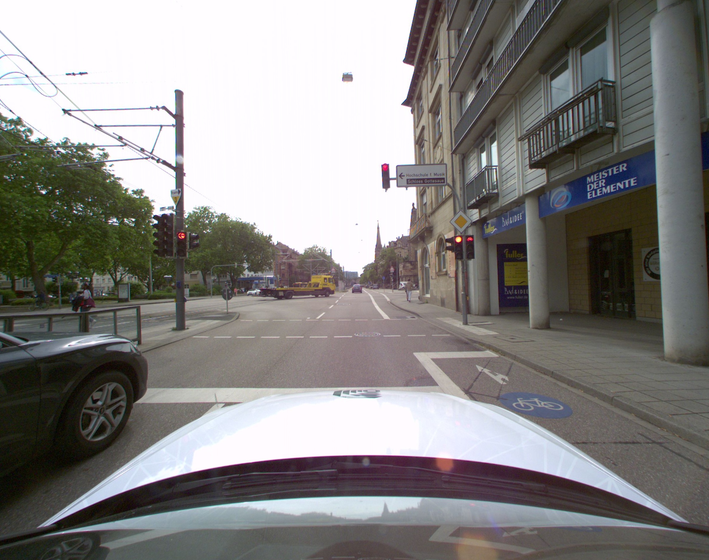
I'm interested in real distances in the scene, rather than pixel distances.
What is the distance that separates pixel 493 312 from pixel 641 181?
24.0 feet

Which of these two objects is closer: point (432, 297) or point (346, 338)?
point (346, 338)

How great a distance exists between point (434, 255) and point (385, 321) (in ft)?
25.0

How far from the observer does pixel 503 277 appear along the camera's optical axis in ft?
40.3

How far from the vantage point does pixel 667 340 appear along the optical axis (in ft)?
15.9

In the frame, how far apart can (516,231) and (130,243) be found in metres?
43.3

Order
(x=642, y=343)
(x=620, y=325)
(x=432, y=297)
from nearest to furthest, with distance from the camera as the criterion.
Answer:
(x=642, y=343) < (x=620, y=325) < (x=432, y=297)

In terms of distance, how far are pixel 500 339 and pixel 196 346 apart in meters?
7.41

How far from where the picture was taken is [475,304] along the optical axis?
40.4 ft

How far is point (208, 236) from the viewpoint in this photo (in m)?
68.3

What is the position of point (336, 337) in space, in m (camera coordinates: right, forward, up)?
(-0.52, 7.90, -1.58)

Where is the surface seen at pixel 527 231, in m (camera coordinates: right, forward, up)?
(5.14, 8.62, 1.41)

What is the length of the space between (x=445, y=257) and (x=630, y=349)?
32.6 ft

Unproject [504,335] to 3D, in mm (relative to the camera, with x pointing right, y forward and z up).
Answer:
(3981, 7699, -1462)

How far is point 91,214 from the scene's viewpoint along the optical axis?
2836 centimetres

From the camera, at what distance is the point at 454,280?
14.0 m

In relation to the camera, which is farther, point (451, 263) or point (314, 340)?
point (451, 263)

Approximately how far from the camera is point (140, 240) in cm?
3614

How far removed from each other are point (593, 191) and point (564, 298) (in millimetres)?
7062

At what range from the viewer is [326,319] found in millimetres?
12205

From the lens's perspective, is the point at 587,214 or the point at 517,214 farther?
the point at 587,214

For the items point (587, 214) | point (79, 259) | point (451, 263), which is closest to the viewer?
point (587, 214)

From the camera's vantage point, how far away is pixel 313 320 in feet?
38.4
